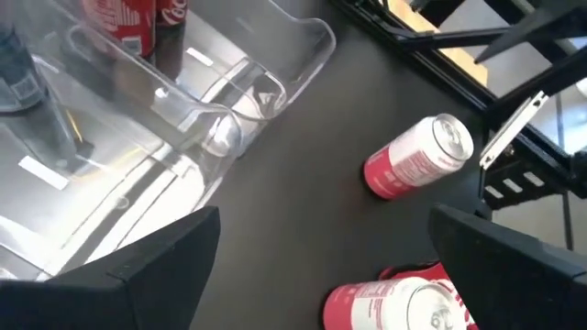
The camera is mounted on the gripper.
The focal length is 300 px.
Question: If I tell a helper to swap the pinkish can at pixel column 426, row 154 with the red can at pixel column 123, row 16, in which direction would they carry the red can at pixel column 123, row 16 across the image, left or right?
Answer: Right.

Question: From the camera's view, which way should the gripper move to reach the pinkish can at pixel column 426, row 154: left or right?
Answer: Right.

